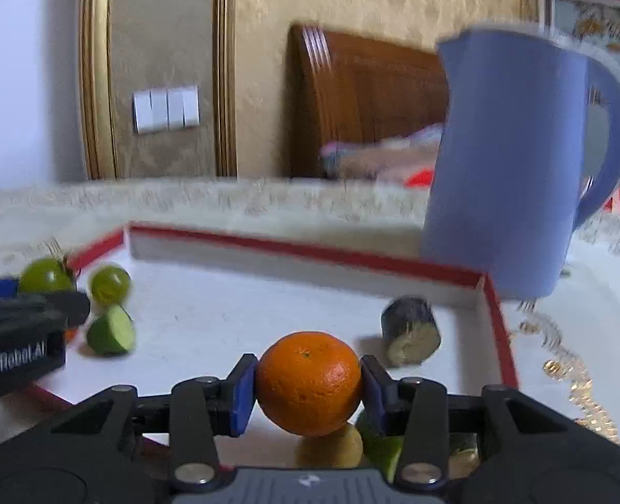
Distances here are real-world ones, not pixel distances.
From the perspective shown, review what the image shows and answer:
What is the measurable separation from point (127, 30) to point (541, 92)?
88.8cm

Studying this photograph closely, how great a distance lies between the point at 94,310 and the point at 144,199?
0.276m

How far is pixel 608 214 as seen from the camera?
55.2cm

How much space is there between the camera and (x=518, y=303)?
0.296 metres

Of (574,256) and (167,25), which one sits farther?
(167,25)

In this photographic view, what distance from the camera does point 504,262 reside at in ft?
0.984

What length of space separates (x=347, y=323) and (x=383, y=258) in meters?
0.059

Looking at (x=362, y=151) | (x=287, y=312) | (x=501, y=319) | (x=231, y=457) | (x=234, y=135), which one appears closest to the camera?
(x=231, y=457)

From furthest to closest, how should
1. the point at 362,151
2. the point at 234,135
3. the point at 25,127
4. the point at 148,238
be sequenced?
the point at 362,151 > the point at 234,135 > the point at 25,127 > the point at 148,238

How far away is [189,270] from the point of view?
1.069 ft

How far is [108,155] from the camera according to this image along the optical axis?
2.676 ft

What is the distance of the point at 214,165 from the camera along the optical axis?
1.037 m

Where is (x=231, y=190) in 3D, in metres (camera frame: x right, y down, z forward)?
(-0.113, -0.090, 0.545)

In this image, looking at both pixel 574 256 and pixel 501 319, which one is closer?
pixel 501 319

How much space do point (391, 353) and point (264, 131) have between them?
1.036 m

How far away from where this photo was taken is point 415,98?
1.407m

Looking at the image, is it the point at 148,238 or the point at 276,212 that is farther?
the point at 276,212

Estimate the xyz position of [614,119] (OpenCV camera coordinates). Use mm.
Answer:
(293, -133, 271)

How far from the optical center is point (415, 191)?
56.6 centimetres

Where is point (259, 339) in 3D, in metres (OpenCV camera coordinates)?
(-0.033, 0.057, 0.248)

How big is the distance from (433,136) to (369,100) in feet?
1.087

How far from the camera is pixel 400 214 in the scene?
18.72 inches

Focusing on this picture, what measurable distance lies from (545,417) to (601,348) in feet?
0.814
